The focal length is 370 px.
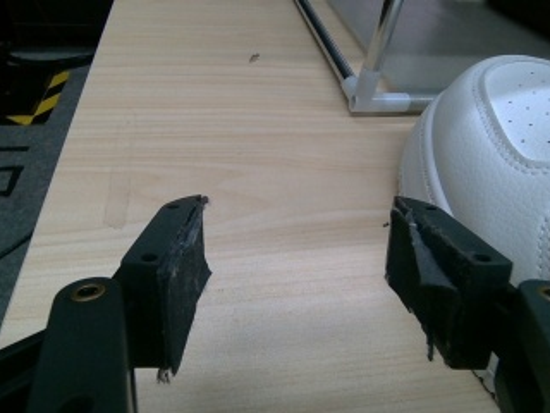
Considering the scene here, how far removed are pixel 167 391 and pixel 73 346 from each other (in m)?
0.073

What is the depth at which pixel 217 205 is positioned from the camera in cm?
17.3

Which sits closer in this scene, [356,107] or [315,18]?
[356,107]

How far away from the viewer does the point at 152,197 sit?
0.173 metres

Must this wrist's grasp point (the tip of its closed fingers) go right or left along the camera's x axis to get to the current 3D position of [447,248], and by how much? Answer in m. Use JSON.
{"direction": "right", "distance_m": 0.029}

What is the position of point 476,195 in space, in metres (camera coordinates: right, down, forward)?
(0.073, -0.004, 0.135)

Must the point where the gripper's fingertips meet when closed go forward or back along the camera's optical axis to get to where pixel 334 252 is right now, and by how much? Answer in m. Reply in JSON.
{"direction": "forward", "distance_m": 0.048}

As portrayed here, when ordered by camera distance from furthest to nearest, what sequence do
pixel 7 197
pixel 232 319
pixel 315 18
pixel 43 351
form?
1. pixel 7 197
2. pixel 315 18
3. pixel 232 319
4. pixel 43 351

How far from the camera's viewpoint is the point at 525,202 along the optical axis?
0.121 meters

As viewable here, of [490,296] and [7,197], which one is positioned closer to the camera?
[490,296]

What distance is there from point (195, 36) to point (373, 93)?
6.04 inches

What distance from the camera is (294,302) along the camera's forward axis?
14.4 centimetres

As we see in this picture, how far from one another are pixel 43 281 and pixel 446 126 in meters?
0.174

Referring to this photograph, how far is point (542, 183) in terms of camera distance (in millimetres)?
120

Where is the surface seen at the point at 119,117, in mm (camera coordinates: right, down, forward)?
(-89, -51, 212)

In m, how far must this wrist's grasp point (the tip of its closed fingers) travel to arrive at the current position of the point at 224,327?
0.048

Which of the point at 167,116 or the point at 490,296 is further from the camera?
the point at 167,116

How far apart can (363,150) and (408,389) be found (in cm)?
12.6

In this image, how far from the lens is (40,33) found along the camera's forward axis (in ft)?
4.544

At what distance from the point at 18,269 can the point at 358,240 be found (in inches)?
34.24

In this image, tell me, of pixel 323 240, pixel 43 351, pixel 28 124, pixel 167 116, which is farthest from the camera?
pixel 28 124

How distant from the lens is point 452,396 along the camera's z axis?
12.6 centimetres

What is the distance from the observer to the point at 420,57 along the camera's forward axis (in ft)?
0.950

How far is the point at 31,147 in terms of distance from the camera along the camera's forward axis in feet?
3.459

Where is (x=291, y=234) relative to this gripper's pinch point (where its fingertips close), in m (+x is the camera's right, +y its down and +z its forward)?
(0.000, 0.005, 0.052)

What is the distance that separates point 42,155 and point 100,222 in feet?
3.498

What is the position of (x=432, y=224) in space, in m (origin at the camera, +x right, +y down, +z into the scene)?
(0.036, 0.004, 0.086)
